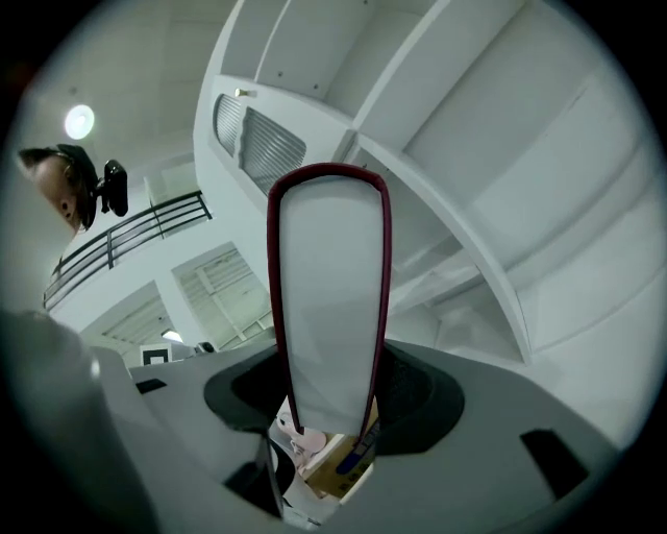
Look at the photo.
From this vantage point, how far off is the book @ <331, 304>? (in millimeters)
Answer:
It's roughly 65 mm from the lens.
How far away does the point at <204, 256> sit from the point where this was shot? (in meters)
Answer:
It's about 1.521 m away.
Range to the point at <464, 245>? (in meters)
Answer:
Its depth is about 0.169 m.
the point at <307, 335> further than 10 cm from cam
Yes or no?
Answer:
no
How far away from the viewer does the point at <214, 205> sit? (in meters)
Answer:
I'd estimate 1.660 m.
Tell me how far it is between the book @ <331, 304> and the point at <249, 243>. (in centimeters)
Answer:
Roughly 150.4 cm in a straight line.
